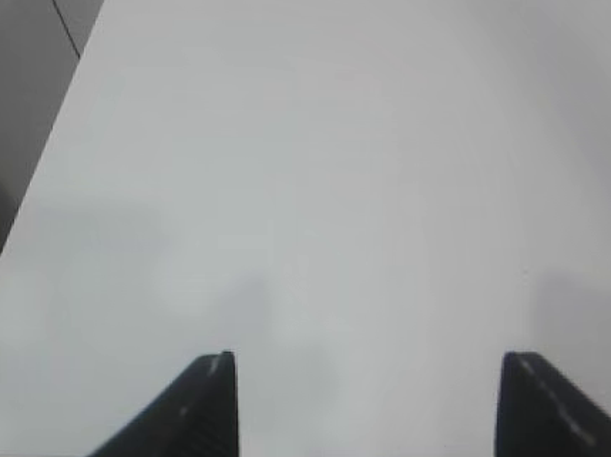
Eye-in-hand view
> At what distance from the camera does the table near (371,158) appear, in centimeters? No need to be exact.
34 centimeters
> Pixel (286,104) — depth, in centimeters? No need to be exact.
37 centimeters
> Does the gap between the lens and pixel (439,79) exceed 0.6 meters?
no
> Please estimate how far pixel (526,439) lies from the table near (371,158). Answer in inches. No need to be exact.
10 inches
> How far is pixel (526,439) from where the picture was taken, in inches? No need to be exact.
4 inches
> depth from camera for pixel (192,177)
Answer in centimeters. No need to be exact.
34 centimeters
